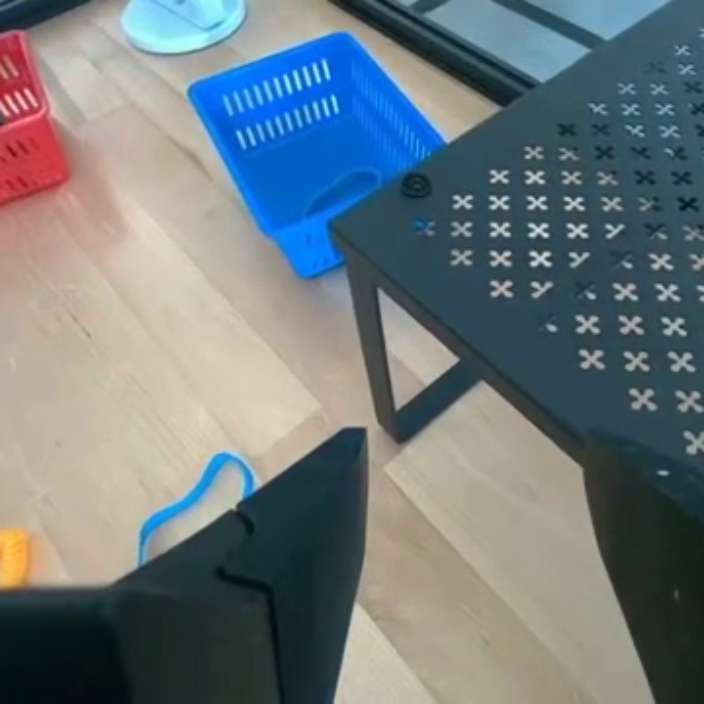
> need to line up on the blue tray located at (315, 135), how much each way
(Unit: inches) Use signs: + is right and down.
-3.5, -1.5
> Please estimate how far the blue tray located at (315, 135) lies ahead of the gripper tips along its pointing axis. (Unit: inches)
14.8
